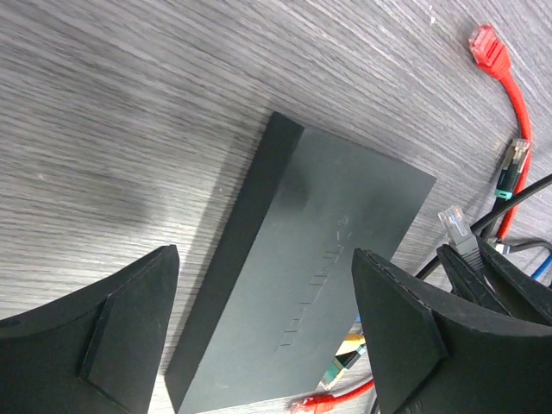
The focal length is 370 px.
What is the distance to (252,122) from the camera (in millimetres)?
161

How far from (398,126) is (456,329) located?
0.519 feet

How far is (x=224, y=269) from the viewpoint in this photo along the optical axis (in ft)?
0.571

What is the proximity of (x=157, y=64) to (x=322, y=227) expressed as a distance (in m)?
0.098

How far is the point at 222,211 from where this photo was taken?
17.5cm

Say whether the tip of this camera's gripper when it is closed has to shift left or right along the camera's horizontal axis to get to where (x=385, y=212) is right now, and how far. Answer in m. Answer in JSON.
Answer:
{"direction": "right", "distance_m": 0.063}

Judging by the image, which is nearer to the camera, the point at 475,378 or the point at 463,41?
the point at 475,378

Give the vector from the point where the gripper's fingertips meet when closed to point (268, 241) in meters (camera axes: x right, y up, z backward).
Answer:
(0.002, 0.004, -0.014)

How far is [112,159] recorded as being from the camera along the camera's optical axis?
139 mm

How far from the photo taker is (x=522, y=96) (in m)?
0.252

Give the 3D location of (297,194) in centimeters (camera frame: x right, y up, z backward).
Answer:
(0.9, 0.5, -15.8)

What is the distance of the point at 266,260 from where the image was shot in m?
0.168

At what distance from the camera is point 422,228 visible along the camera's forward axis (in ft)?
0.882

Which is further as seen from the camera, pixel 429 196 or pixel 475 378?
pixel 429 196

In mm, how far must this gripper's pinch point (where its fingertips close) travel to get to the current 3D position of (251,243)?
12

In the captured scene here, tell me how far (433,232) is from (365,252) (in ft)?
0.544

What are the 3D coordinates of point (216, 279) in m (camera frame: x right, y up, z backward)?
(-0.028, -0.035, -0.177)

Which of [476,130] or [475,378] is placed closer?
[475,378]

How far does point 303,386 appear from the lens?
0.239 m

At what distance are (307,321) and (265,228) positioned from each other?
7.6 centimetres

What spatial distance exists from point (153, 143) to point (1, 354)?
103 millimetres

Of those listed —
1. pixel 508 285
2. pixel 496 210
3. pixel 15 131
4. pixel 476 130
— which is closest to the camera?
pixel 15 131

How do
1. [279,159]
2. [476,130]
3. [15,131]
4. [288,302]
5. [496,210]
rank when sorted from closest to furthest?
1. [15,131]
2. [279,159]
3. [288,302]
4. [476,130]
5. [496,210]

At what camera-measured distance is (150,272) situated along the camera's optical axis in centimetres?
11.5

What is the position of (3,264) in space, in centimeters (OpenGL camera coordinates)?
(-10.2, -2.1, -13.7)

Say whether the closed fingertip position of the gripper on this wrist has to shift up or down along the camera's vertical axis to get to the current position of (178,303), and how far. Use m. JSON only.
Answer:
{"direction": "down", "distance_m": 0.030}

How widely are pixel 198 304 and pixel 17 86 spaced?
12.1 cm
